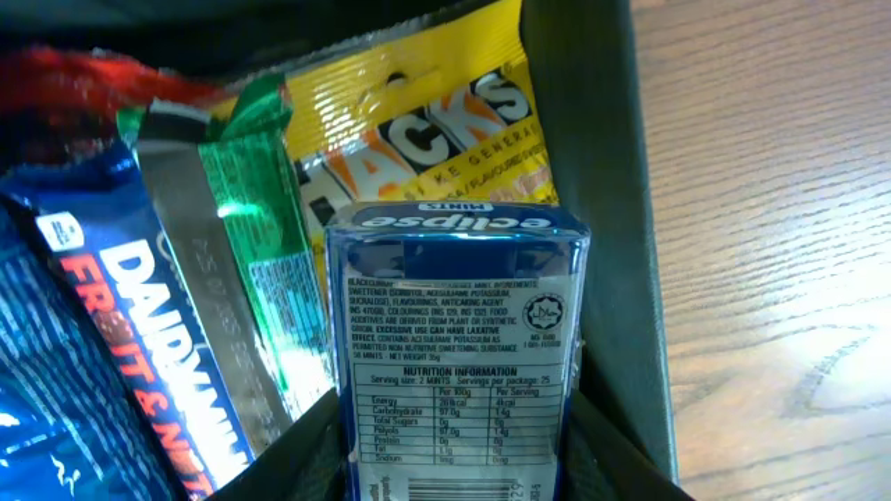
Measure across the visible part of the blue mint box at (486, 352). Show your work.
True size ≈ 3.8 cm
Opposite edges: (334, 352), (578, 352)
Size in pixels = 578 - 334 = 244 px
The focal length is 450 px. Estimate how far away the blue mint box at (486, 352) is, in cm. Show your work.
Depth = focal length × true size / size in pixels = 450 × 3.8 / 244 = 7.0 cm
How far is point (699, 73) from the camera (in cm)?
18.5
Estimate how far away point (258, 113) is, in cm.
10.1
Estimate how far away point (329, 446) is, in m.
0.076
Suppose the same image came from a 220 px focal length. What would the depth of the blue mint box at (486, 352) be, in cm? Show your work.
Depth = focal length × true size / size in pixels = 220 × 3.8 / 244 = 3.4 cm
